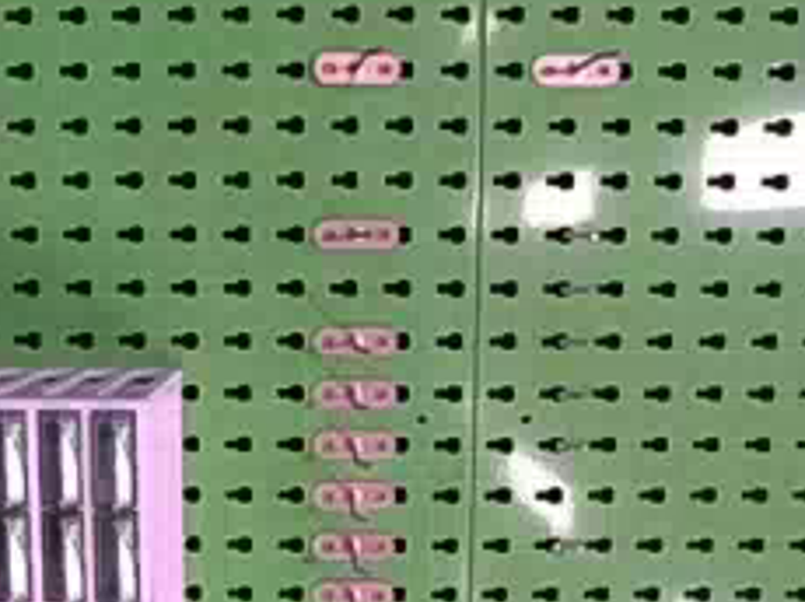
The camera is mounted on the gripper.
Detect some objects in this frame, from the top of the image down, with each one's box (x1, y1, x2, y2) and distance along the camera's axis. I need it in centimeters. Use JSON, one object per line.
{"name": "pink plastic clip", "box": [315, 49, 406, 88], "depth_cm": 68.9}
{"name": "pink plastic clip", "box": [532, 52, 630, 88], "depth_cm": 68.9}
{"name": "pink plastic clip", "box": [315, 217, 402, 252], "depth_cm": 70.7}
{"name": "pink plastic clip", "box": [315, 326, 399, 357], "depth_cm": 71.7}
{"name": "pink plastic clip", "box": [315, 382, 402, 410], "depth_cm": 72.5}
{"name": "pink plastic clip", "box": [315, 430, 402, 462], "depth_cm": 72.7}
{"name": "pink plastic clip", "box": [315, 483, 399, 514], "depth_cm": 73.2}
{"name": "pink plastic clip", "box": [315, 532, 406, 564], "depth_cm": 73.7}

